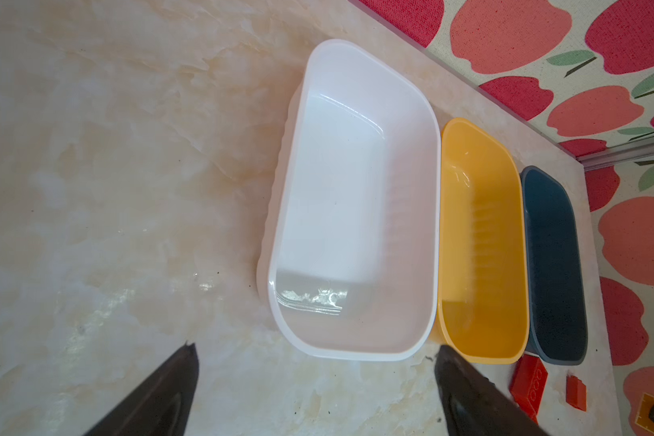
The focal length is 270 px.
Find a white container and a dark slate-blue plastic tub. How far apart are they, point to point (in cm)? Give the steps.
White container: at (349, 250), depth ≈ 28.2 cm
Dark slate-blue plastic tub: at (557, 340), depth ≈ 40.0 cm
Gap across the image ≈ 35.5 cm
Depth gap = 40.0 - 28.2 = 11.8 cm
Distance = √(gap across the image² + depth gap²) = √(35.5² + 11.8²) = 37.4 cm
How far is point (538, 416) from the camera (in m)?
0.409
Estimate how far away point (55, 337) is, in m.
0.166
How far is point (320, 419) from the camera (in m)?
0.240
